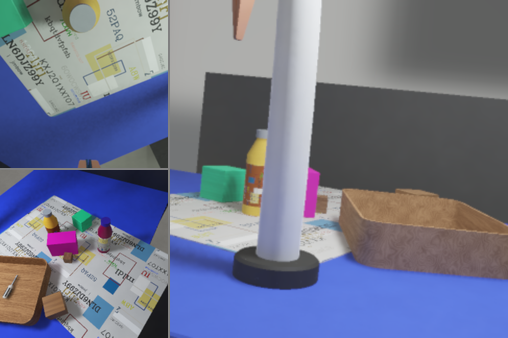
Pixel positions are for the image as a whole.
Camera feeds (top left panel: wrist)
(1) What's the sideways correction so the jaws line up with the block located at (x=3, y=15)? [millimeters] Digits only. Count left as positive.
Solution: 119
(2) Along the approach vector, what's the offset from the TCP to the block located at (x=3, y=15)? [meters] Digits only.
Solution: 0.212
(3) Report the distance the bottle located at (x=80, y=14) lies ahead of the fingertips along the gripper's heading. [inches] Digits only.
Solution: 5.2
